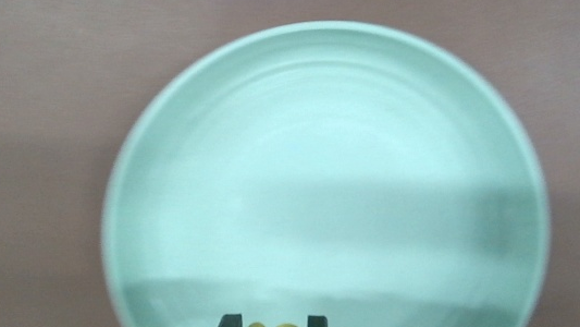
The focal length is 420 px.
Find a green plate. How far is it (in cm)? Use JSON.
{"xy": [329, 219], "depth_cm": 20.7}
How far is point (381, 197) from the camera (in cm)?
20.5
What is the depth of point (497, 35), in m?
0.199
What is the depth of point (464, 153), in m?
0.196
